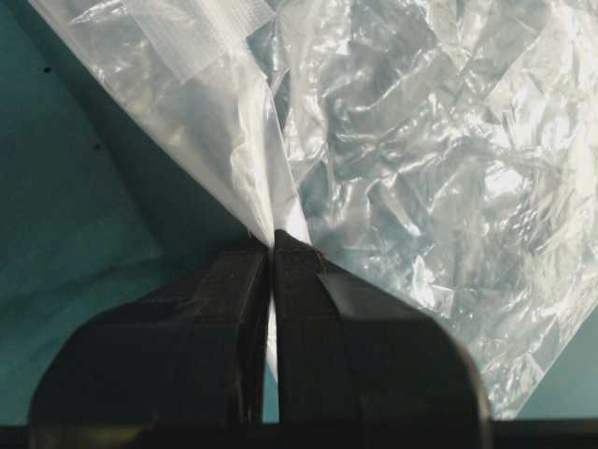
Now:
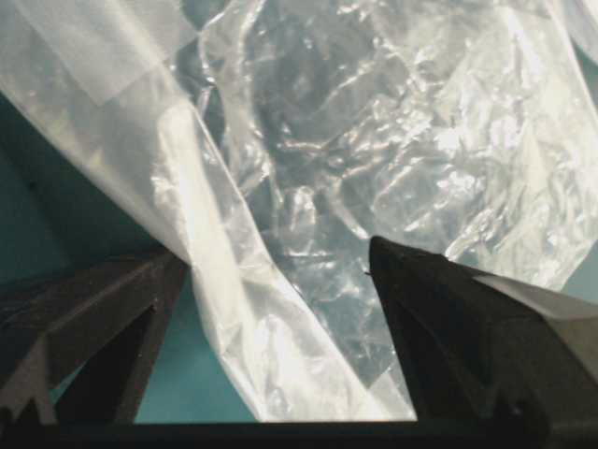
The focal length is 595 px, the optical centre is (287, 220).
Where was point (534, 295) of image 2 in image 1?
on the gripper
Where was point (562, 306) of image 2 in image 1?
on the gripper
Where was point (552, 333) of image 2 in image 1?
on the gripper
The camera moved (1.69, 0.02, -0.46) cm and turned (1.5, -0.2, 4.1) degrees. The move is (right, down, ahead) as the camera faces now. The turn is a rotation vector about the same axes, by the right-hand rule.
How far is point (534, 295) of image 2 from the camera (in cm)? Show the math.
Same point in image 1: it moves with the camera, so can't triangulate
Depth by eye ≈ 9.8 cm
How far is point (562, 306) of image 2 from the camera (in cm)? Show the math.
Same point in image 1: it moves with the camera, so can't triangulate
Depth by eye ≈ 9.2 cm
